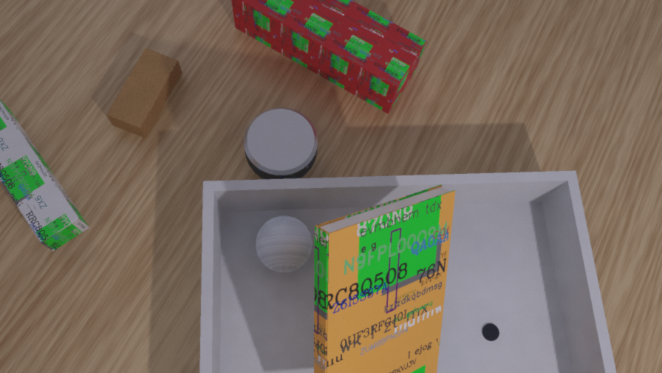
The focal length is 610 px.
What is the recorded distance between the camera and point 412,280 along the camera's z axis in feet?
1.799

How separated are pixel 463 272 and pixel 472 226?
5.6 cm

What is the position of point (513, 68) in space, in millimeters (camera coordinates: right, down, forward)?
(236, -153, 788)

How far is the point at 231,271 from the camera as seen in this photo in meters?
0.673

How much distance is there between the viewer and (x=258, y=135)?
0.695 m

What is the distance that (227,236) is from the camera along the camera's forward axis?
2.252 ft

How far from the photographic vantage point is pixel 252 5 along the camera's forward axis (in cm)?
71.3

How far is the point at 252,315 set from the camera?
2.161 feet

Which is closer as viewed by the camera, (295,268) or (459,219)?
(295,268)

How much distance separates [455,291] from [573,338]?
0.133 metres

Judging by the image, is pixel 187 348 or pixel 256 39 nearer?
pixel 187 348

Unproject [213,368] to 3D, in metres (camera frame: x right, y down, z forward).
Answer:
(-0.112, 0.172, 0.579)

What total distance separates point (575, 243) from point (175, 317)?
43.4 cm

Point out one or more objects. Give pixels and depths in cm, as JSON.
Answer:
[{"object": "box", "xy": [145, 93], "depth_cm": 70.9}, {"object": "can", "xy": [281, 143], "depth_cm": 69.4}, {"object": "coin", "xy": [490, 331], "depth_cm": 66.7}, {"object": "ball", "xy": [284, 243], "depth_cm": 62.7}]

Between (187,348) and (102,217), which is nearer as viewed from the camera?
(187,348)

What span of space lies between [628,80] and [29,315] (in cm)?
77.4

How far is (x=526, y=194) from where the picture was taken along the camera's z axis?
695mm

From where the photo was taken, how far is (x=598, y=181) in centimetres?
74.2
